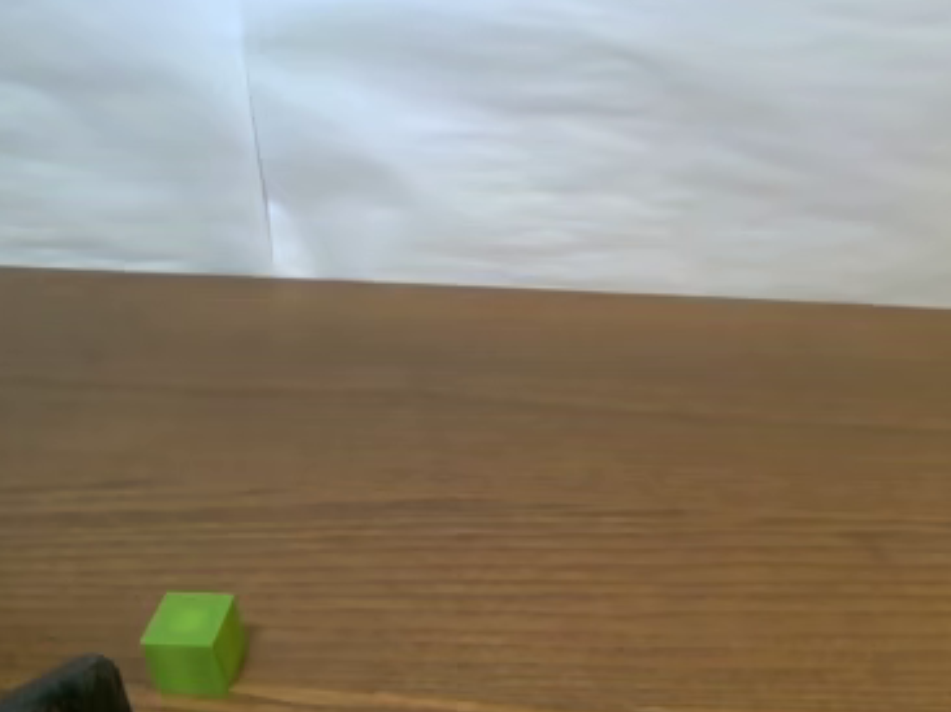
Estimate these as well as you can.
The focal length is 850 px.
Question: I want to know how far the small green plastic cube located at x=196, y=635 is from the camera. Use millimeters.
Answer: 300 mm or so.

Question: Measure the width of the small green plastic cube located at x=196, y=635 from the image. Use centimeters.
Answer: Somewhere near 3.6 cm.

